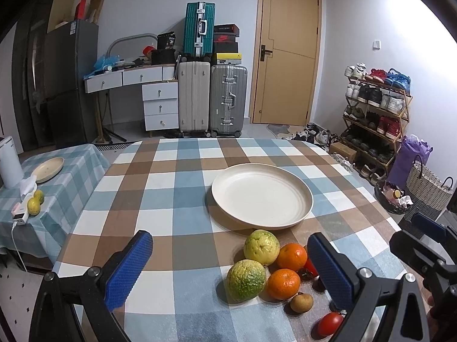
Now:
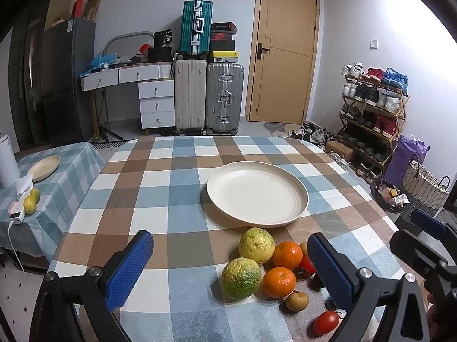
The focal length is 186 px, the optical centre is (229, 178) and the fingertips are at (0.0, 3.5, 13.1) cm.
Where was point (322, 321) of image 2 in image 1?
[326, 323]
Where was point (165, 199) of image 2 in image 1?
[170, 201]
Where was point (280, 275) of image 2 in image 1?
[284, 276]
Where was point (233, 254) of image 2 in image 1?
[237, 256]
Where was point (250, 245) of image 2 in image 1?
[255, 247]
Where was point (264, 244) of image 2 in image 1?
[269, 246]
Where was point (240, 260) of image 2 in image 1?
[245, 261]
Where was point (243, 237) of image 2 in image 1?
[248, 239]
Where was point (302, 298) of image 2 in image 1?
[307, 300]
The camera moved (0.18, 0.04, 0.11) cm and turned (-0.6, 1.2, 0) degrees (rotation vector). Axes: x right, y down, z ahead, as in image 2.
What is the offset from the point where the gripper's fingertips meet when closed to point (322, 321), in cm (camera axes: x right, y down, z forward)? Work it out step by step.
Match in image 1: (326, 323)
Lens distortion: too large to triangulate
Depth ≈ 14.6 cm
Right of the camera ≈ 10.9 cm
Down from the camera ≈ 16.7 cm
Offset = (right, down, depth) - fingertips = (10.9, 16.7, 14.6) - (0.0, 3.5, 13.1) = (10.9, 13.2, 1.5) cm
Between the fingers? no
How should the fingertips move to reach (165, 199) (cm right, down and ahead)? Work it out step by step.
Match in image 1: (170, 201)
Lens distortion: small
Corrected for the turn = (170, 201) rotated by (0.6, -1.2, 0) degrees = (166, 199)
Shift in x = 166 - 165 = 1 px, too small to triangulate
Depth ≈ 34.2 cm
Right of the camera ≈ -12.2 cm
Down from the camera ≈ 4.1 cm
Offset = (right, down, depth) - fingertips = (-12.2, 4.1, 34.2) - (0.0, 3.5, 13.1) = (-12.2, 0.6, 21.1) cm
Between the fingers? no
